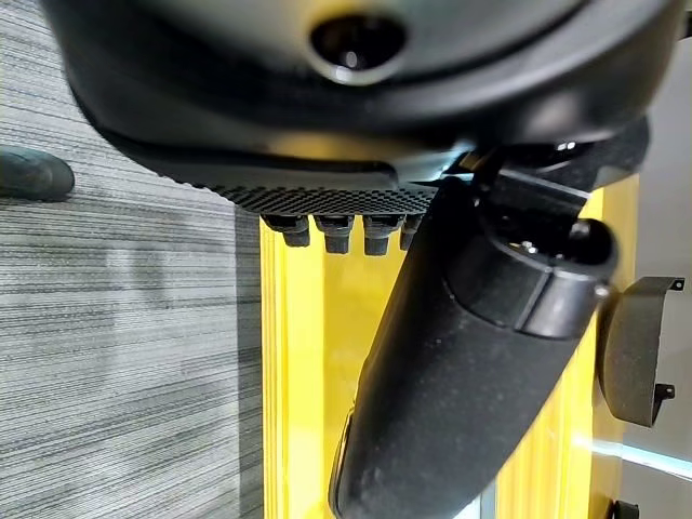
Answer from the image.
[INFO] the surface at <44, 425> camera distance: 18.0 in.
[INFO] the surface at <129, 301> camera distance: 20.7 in.
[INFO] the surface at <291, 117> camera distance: 1.9 in.
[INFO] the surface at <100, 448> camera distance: 19.9 in.
